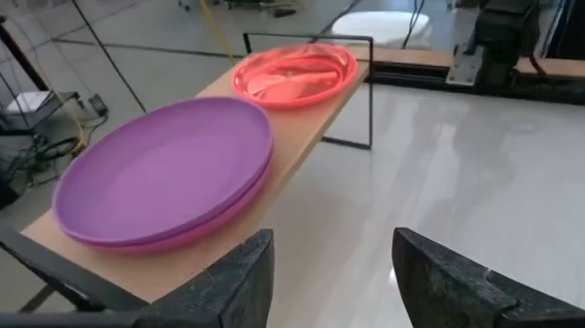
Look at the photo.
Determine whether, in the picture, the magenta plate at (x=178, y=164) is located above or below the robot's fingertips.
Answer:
The magenta plate at (x=178, y=164) appears above the robot's fingertips in the picture.
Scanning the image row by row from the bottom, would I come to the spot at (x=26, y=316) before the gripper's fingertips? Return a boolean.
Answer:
True.
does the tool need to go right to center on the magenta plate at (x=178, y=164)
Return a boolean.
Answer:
false
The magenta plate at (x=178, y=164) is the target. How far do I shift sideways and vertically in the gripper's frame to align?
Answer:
Shift 135 millimetres to the left and 34 millimetres down.
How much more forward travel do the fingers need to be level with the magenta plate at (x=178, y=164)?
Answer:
Still 223 millimetres.
